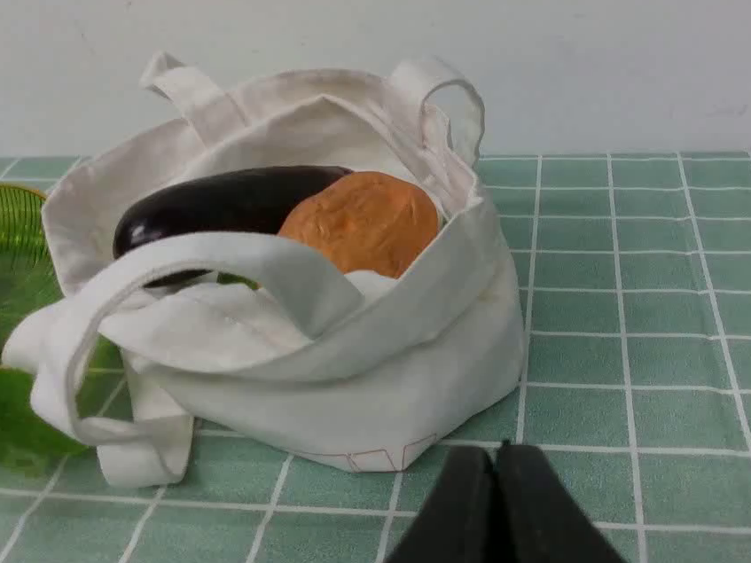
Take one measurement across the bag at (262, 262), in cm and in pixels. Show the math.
Real span ~ 18.5 cm
Opposite edges: (58, 275), (508, 248)
Span in pixels = sqrt((508 - 58)**2 + (275 - 248)**2) = 451 px
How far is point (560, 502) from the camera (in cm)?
8.7
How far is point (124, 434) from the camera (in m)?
0.299
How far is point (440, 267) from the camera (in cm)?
29.5
